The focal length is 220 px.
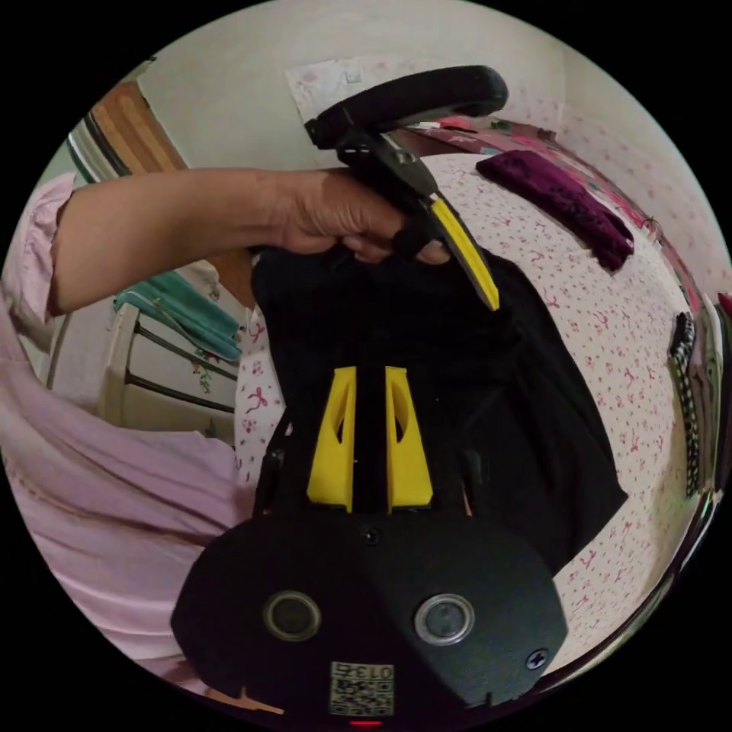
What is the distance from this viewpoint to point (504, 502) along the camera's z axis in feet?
0.625

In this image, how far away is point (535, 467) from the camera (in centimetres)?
19.5

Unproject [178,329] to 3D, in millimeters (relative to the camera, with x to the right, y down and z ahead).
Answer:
(-668, -151, 599)

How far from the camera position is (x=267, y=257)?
0.358 meters

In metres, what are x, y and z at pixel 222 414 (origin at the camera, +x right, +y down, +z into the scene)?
(-0.572, 0.172, 0.756)

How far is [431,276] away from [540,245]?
0.943ft

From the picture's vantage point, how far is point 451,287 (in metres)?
0.281

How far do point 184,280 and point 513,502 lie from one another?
3.445ft

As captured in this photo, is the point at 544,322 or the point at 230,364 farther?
the point at 230,364

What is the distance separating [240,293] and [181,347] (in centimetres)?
99.7

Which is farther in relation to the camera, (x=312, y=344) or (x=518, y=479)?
(x=312, y=344)

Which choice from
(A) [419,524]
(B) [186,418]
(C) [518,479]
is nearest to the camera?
(A) [419,524]

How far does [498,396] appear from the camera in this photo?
23.2cm

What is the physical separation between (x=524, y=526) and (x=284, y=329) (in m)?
0.422

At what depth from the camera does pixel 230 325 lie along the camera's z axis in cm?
87.8

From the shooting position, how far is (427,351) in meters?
0.262

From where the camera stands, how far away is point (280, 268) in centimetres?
34.5

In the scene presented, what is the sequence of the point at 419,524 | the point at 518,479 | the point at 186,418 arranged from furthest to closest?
the point at 186,418 > the point at 518,479 > the point at 419,524

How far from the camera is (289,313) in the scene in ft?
1.037

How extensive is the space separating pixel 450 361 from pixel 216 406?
851mm

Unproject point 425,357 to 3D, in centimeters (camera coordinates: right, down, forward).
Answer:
(7.5, -1.7, 26.0)

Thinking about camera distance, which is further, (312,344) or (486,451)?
(312,344)

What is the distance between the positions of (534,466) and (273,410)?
34.7 cm
